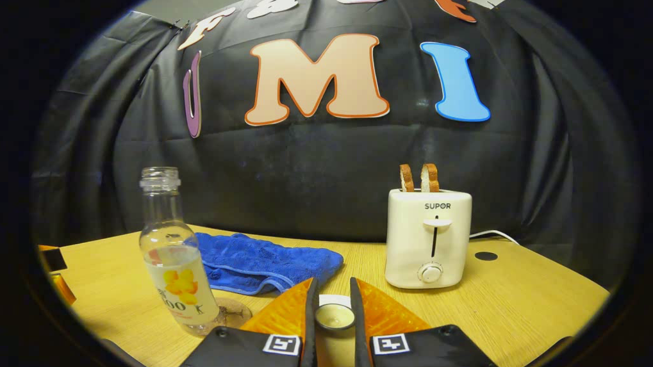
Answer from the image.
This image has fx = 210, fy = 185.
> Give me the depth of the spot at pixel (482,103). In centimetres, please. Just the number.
38.9
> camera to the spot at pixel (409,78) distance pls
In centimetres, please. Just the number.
43.7
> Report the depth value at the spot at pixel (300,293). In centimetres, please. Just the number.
10.9
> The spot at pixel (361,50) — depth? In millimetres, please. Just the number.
444
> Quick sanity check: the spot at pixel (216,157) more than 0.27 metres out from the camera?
Yep.
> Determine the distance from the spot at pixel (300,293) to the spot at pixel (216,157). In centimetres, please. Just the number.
57.5
